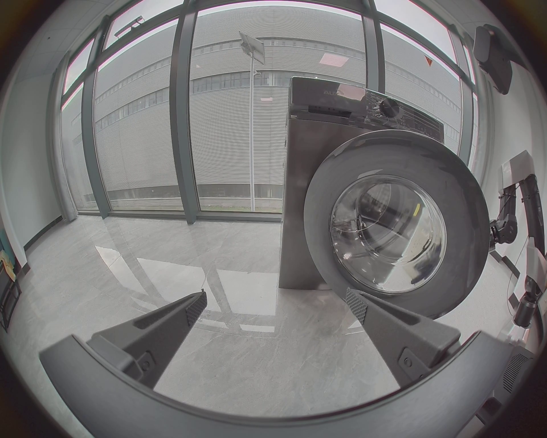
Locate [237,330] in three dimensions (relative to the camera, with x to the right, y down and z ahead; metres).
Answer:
(-0.145, 0.457, 0.513)

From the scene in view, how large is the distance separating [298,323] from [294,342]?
0.085 m

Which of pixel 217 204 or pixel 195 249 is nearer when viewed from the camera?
pixel 195 249

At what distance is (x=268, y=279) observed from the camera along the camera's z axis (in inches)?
30.04

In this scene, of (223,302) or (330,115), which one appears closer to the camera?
(330,115)

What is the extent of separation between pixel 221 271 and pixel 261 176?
77.6 cm

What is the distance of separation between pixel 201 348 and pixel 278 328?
1.052 feet

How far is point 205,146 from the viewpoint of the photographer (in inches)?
42.17

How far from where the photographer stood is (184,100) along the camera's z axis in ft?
2.787

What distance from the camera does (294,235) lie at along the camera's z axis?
53.1cm

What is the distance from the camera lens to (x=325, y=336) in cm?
48.8

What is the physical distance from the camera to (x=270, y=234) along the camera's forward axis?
1143 millimetres

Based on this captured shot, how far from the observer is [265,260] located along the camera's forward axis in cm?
89.3

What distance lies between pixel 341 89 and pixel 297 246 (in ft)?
1.747

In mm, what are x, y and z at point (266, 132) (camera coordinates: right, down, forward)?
(-51, -650, 1016)

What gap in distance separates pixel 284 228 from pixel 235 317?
445 mm

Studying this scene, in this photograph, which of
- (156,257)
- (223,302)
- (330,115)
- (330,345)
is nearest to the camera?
(330,115)

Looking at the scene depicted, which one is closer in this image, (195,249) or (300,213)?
(300,213)

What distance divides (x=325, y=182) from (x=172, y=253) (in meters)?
1.031

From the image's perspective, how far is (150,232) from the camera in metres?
1.086

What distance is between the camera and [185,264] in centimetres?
81.7

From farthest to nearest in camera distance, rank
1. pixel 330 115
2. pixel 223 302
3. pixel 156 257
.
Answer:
pixel 156 257, pixel 223 302, pixel 330 115

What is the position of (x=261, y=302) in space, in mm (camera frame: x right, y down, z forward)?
(-52, 393, 636)
